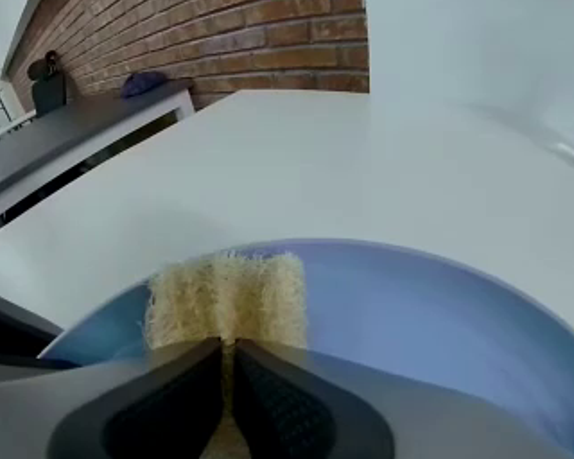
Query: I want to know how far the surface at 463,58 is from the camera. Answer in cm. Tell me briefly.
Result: Somewhere near 27.7 centimeters.
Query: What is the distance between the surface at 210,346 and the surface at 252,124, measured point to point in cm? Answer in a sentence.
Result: My estimate is 31.7 centimeters.
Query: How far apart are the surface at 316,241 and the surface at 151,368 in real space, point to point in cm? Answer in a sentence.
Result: It's about 9.2 centimeters.
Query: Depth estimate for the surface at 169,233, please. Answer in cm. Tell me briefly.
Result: Roughly 21.0 centimeters from the viewpoint.
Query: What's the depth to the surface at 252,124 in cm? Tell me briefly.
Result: Roughly 35.4 centimeters.
